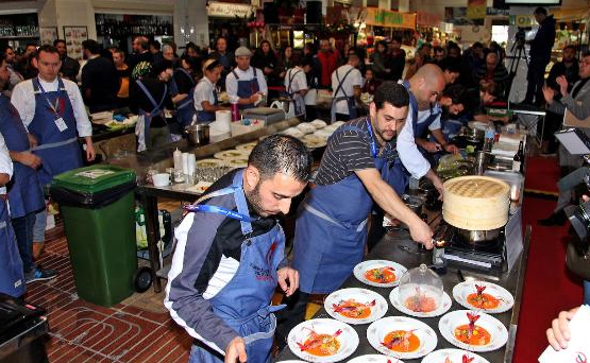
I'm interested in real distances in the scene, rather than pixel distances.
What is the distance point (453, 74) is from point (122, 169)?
466 cm

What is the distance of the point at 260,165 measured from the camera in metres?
1.74

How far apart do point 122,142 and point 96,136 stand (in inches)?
25.9

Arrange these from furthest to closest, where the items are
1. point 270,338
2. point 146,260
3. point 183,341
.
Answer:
1. point 146,260
2. point 183,341
3. point 270,338

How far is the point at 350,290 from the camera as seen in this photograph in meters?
2.37

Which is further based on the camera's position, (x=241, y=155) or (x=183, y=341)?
(x=241, y=155)

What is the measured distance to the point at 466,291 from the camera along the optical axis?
2362mm

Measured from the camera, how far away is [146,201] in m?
4.01

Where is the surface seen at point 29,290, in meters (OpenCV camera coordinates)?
(-2.26, 0.93, 4.31)

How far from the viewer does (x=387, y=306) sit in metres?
2.25

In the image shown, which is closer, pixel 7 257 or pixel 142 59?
pixel 7 257

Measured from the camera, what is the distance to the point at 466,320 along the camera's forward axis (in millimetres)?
2129

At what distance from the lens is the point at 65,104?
4933mm

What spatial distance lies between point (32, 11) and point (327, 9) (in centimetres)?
806

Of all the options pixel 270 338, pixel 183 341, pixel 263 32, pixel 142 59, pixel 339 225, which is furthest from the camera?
pixel 263 32

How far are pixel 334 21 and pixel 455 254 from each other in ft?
41.6

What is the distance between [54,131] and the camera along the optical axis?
4.91m

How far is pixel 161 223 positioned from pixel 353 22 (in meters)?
13.8

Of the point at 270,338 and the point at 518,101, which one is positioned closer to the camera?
the point at 270,338

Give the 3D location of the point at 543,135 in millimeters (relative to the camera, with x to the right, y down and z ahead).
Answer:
(4492, -835, 8946)

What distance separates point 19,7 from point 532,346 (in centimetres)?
1082

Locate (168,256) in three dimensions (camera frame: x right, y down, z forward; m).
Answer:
(-1.15, 0.68, 4.57)

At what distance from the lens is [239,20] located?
14.1 metres
